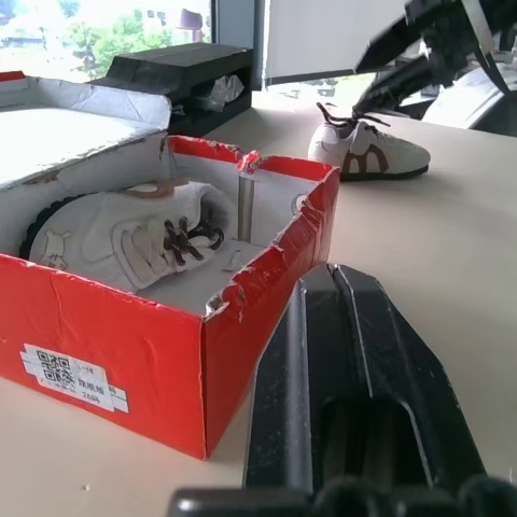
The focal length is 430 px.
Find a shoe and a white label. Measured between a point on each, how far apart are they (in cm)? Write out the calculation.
Shoe: pixel (123, 239), depth: about 19.9 cm
White label: pixel (80, 379), depth: about 14.9 cm
Offset across the image: about 5.2 cm
Depth offset = 19.9 - 14.9 = 5.0 cm
Straight-line distance = sqrt(offset across the image^2 + depth offset^2) = sqrt(5.2^2 + 5.0^2) = 7.2 cm
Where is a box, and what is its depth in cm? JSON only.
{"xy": [159, 368], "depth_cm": 13.0}
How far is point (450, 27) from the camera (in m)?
0.29
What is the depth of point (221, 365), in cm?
13.4
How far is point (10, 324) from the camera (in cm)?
14.7
